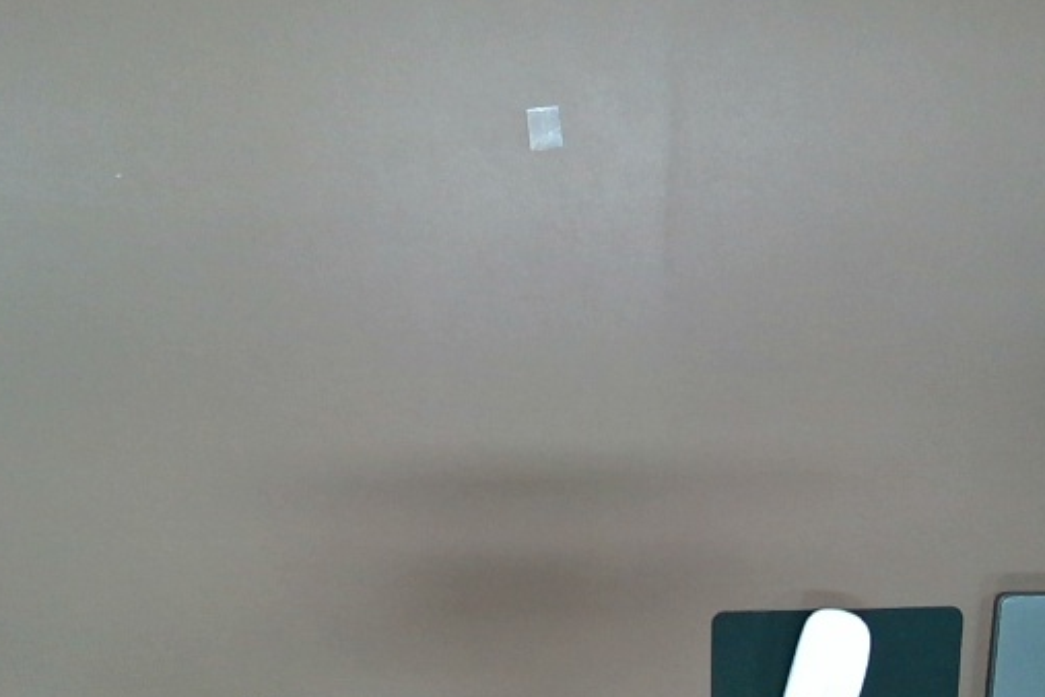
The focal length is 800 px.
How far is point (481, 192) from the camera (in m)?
0.600
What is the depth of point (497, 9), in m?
0.575
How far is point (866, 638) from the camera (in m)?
0.646
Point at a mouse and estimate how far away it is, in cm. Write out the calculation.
Position in the image: (827, 673)
Edge pixels: (791, 662), (863, 682)
Apparent size = √((863 - 791)² + (682 - 662)²) = 75 px
Physical size ≈ 6.1 cm
Distance from the camera = focal length · physical size / apparent size = 800 · 6.1 / 75 = 65.1 cm
